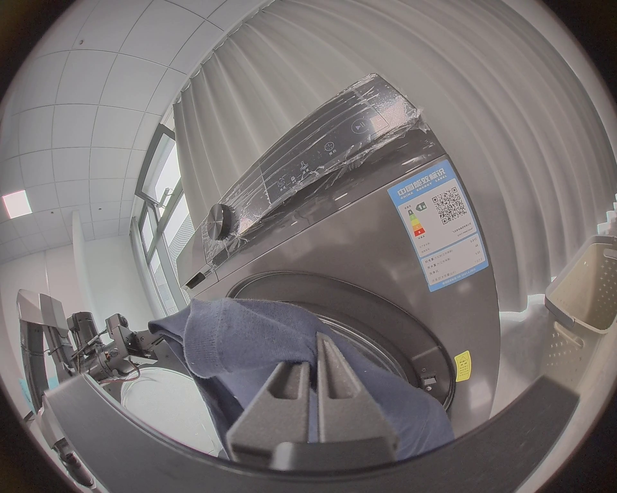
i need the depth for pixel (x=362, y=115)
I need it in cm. 13.6 centimetres
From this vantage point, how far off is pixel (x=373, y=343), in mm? 185 millimetres
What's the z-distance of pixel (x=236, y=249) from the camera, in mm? 245 millimetres
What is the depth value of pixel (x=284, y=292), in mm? 231 millimetres
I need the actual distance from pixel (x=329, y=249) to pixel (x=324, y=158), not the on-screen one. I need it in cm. 9.6 centimetres
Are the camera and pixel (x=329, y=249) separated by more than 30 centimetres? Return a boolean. false
